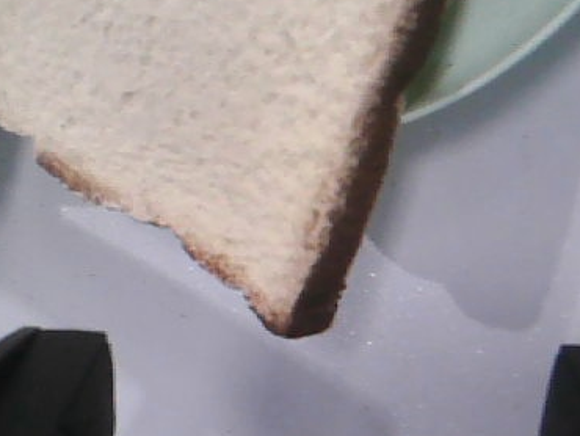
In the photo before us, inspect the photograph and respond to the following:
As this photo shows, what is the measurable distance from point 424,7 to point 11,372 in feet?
0.327

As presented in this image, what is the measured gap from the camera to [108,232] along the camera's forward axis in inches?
10.27

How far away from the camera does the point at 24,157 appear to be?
285mm

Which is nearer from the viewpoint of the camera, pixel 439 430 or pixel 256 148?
pixel 256 148

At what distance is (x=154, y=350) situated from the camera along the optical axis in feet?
0.823

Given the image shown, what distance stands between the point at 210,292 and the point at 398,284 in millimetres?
65

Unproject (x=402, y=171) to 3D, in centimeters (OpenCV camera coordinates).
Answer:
(2.9, -1.2, 19.6)

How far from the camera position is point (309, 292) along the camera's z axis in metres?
0.160

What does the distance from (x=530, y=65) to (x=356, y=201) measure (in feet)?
0.183

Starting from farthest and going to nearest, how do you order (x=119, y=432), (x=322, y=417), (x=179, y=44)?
(x=119, y=432) → (x=322, y=417) → (x=179, y=44)

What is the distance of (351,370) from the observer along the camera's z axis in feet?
0.680

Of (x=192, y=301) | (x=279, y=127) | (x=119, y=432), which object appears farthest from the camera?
(x=119, y=432)

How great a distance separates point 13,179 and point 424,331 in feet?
0.557

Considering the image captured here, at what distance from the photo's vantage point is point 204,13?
0.183 meters

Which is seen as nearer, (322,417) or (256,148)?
(256,148)

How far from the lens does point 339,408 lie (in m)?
0.210

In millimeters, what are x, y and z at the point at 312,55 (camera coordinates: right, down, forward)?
(5, -34, 163)

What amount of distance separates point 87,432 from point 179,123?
0.322ft

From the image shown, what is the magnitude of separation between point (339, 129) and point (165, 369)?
123mm

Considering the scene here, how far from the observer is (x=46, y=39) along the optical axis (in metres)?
0.212

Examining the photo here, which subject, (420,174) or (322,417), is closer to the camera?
(420,174)

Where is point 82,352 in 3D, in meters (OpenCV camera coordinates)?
(-0.028, 0.018, 0.108)

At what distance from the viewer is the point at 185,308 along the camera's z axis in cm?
24.2
